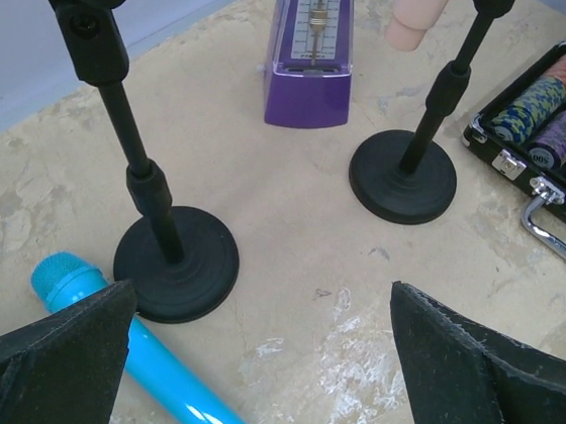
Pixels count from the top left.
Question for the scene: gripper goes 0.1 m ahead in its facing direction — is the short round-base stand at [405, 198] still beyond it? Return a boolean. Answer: true
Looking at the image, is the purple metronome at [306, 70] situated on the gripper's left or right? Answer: right
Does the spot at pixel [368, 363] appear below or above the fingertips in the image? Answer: below
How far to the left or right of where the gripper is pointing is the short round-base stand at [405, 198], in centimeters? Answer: right: 12.6 cm
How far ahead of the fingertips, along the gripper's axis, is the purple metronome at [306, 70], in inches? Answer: 12.4 in
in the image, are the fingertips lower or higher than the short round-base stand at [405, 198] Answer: lower
